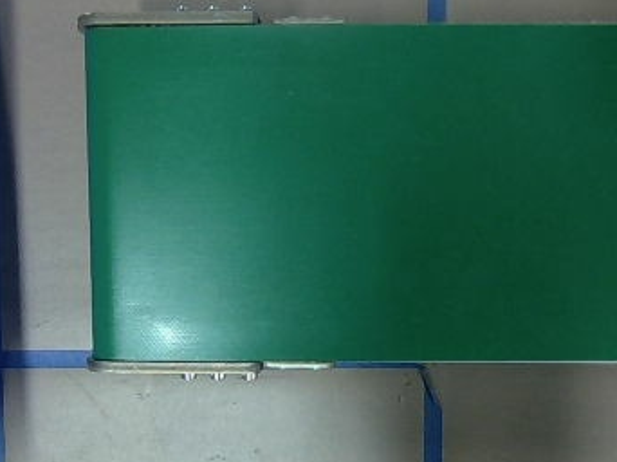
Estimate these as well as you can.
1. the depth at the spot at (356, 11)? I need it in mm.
Around 456 mm
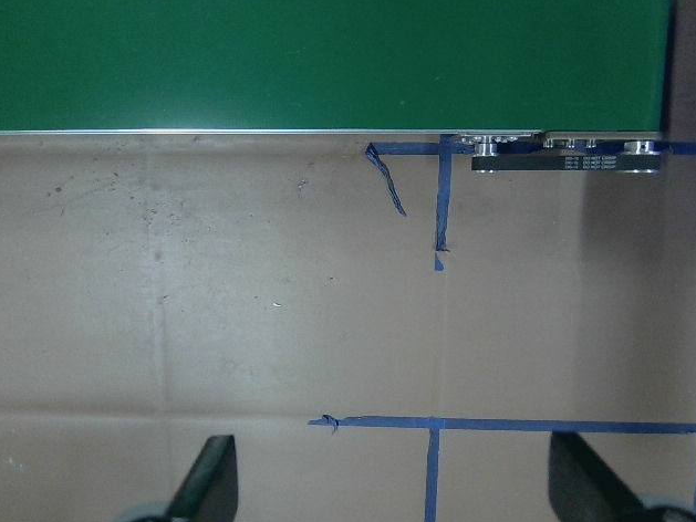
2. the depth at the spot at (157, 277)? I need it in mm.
Around 447 mm
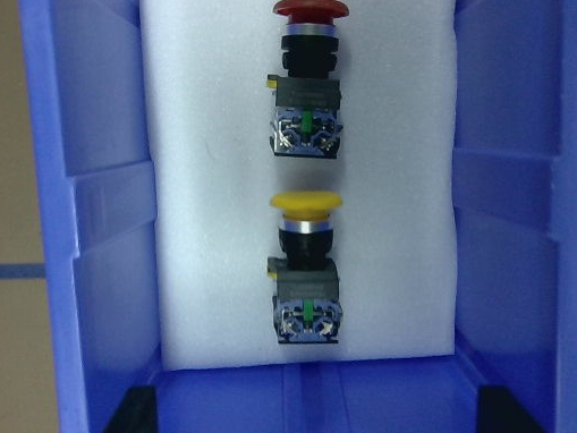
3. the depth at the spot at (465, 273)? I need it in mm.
Around 301 mm
